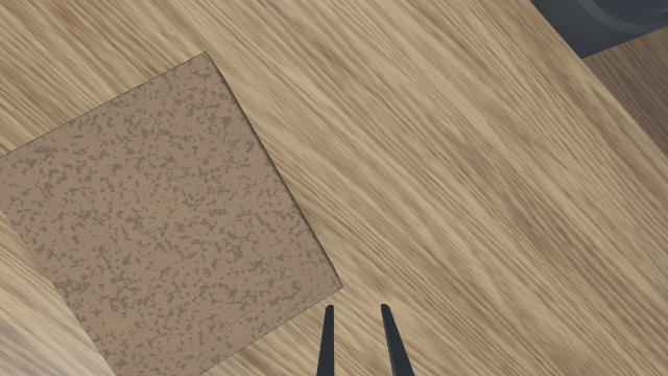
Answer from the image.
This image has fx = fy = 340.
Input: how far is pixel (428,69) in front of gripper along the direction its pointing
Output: about 7.2 centimetres
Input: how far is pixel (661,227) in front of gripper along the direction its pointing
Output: about 6.2 centimetres
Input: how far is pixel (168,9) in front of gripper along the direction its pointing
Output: about 6.3 centimetres
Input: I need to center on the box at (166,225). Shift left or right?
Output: left
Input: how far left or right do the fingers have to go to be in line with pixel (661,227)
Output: right: 19.0 centimetres
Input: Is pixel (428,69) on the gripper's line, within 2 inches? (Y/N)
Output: N
